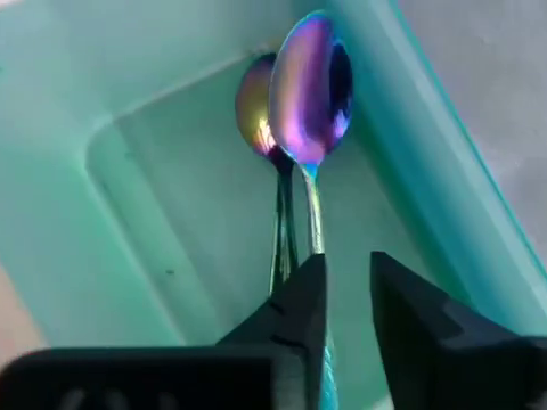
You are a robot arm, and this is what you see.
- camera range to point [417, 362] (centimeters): 6
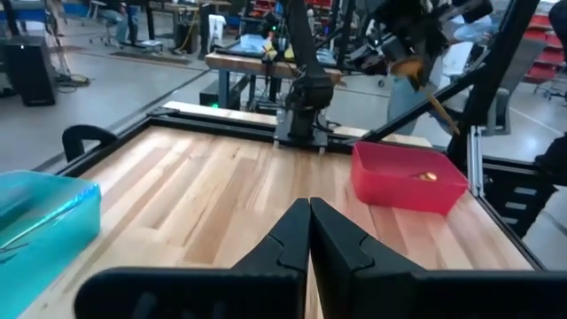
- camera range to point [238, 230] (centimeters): 42
